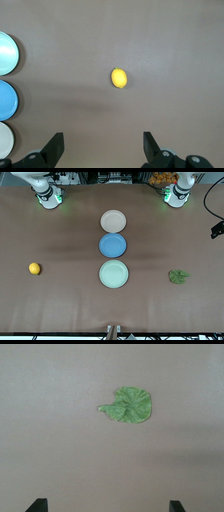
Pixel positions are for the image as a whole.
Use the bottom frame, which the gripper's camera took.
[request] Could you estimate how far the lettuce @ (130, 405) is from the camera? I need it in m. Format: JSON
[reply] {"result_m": 0.590}
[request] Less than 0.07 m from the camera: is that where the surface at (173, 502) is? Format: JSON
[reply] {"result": false}
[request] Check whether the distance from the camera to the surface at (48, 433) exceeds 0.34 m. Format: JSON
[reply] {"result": true}
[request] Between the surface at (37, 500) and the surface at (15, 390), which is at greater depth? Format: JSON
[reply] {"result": "surface at (15, 390)"}
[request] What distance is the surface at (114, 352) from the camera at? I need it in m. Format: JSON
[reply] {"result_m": 0.583}
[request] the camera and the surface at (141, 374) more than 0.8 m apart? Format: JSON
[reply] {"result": false}
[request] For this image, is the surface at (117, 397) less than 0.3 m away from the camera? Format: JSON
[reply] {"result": false}
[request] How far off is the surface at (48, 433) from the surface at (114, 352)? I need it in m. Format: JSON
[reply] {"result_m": 0.303}
